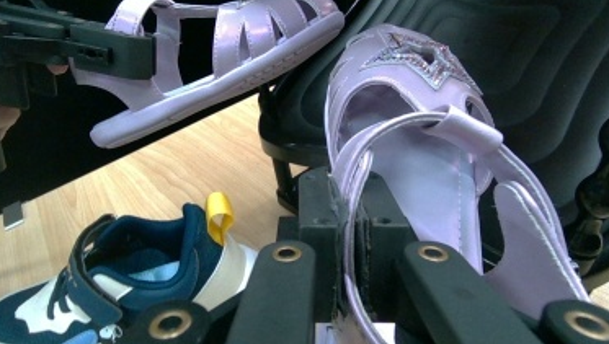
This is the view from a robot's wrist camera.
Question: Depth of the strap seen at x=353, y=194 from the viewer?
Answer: ~4.1 inches

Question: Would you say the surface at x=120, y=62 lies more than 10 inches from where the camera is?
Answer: no

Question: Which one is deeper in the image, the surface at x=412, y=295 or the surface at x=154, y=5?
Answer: the surface at x=154, y=5

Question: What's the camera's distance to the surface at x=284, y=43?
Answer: ~7.8 inches

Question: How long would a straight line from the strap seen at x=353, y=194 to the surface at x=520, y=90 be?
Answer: ~7.1 inches

